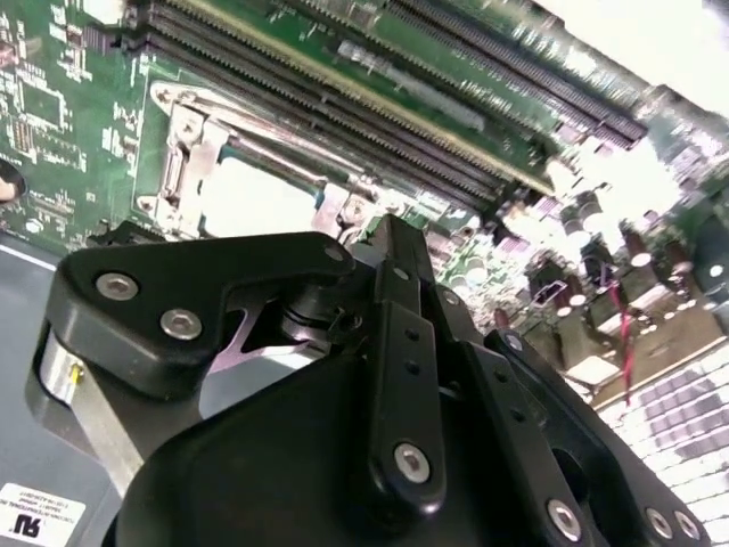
Prompt: Estimate depth: the surface at (433,466).
Response: 65 mm

Prompt: How far apart, point to point, are the surface at (60,74) and the surface at (433,466)?
Response: 188 mm

Prompt: The surface at (60,74) closer than 80 mm to the lens?
Response: No

Prompt: Need depth of the surface at (493,236) from the camera.
Response: 167 mm

Prompt: what is distance of the surface at (92,213) to the camera
Response: 212 mm

